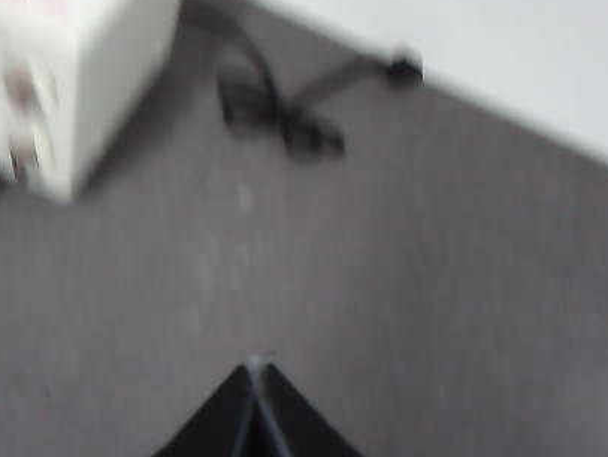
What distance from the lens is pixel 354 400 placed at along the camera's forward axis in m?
0.561

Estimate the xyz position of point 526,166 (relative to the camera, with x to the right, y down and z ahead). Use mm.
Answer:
(247, -69, 776)

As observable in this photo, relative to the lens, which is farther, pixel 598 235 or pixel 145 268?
pixel 598 235

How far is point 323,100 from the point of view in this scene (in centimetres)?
72.2

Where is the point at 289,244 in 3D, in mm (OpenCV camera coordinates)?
(-14, 14, 616)

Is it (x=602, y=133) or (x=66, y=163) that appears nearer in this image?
(x=66, y=163)

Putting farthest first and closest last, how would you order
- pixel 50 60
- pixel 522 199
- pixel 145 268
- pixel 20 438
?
1. pixel 522 199
2. pixel 145 268
3. pixel 20 438
4. pixel 50 60

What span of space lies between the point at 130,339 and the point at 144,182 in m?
0.149

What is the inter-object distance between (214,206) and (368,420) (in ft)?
0.752

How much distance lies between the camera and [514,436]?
0.597 meters

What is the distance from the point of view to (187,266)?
0.569 meters

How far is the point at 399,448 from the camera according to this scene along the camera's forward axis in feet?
1.816

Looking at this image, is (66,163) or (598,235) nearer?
(66,163)

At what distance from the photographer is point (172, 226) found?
0.583 metres

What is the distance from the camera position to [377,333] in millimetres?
600

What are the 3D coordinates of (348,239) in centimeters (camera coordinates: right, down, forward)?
(4.2, 1.1, 64.2)

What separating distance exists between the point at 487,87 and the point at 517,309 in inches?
10.49

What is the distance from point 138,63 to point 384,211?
0.278 meters

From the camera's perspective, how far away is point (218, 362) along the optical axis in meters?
0.536

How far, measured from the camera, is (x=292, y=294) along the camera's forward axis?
591 mm

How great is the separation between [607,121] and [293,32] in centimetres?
36.3

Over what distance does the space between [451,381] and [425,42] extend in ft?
1.234

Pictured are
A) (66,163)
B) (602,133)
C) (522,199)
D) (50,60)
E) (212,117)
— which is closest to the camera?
(50,60)
